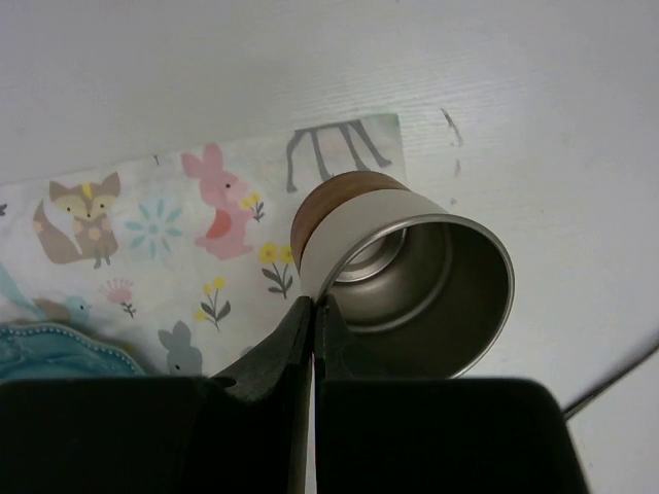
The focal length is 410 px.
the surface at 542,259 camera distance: 28.3 centimetres
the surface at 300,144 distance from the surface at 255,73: 5.3 centimetres
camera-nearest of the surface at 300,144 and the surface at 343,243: the surface at 343,243
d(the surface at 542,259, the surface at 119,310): 29.7 centimetres
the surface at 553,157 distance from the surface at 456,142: 6.7 centimetres
